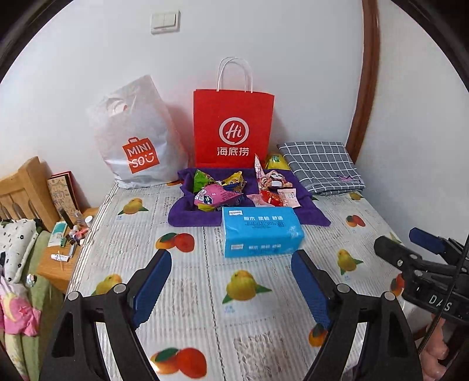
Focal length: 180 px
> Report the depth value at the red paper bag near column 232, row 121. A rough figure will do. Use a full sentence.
The red paper bag near column 232, row 121 is at a depth of 46 cm.
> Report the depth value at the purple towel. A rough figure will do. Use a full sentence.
The purple towel is at a depth of 38 cm.
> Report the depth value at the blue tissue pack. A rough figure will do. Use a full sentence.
The blue tissue pack is at a depth of 32 cm.
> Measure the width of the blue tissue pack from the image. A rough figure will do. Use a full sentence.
A gripper closing on the blue tissue pack needs an opening of about 10 cm.
